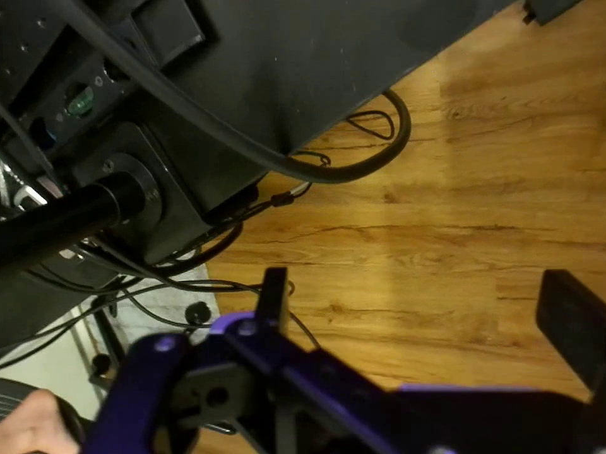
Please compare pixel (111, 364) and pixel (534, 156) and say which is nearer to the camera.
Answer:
Pixel (534, 156).
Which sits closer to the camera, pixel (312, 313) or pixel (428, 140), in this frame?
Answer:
Pixel (428, 140).
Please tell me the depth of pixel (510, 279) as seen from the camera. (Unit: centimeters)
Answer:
94.0 cm.
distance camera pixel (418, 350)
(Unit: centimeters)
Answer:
110.2 cm.
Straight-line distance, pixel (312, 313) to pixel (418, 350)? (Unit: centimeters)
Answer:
28.0 cm.
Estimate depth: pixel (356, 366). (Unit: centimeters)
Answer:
120.3 cm.
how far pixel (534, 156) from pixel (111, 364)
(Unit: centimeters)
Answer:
144.0 cm.
